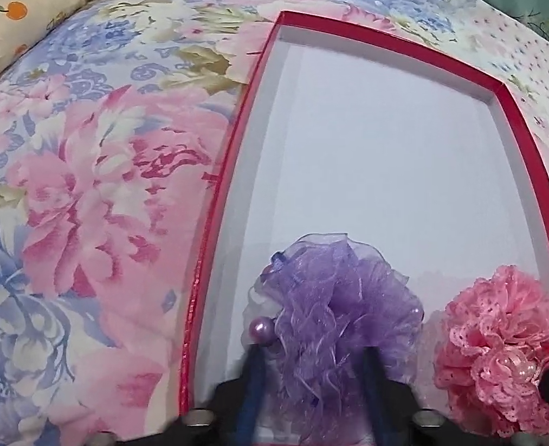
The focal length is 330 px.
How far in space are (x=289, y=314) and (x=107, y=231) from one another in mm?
99

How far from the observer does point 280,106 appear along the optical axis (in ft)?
0.681

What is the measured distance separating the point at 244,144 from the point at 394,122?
0.107 m

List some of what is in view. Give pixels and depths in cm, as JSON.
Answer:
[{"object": "red-rimmed tray", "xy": [528, 141], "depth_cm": 20.3}, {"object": "bed", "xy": [57, 195], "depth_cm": 15.6}]

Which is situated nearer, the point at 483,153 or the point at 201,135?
the point at 201,135

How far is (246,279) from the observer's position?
14.6 cm

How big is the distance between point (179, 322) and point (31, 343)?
0.251 ft

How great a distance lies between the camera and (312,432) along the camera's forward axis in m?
0.105

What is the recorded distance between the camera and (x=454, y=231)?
0.579ft

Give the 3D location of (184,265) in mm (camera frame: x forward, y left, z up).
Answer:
(148, 41, -19)

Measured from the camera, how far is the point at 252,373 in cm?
9.0

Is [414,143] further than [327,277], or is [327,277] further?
[414,143]

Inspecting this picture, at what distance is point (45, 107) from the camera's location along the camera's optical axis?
190 millimetres

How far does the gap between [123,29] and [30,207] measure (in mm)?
189

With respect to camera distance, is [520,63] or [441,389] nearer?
[441,389]

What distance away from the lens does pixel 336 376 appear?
103mm

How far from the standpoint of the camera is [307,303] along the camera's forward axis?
0.114m

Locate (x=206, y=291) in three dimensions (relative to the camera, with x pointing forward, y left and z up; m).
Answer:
(0.138, 0.029, -0.029)
